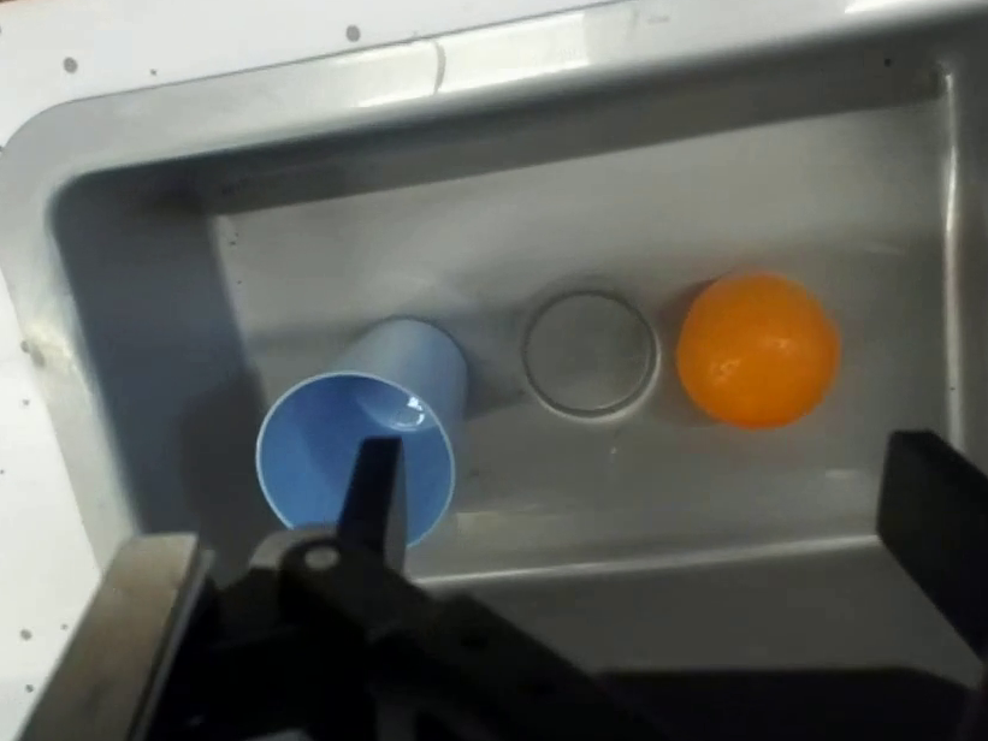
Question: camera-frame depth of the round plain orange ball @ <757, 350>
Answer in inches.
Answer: 8.5

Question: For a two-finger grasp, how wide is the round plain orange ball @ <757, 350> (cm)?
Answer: 4.0

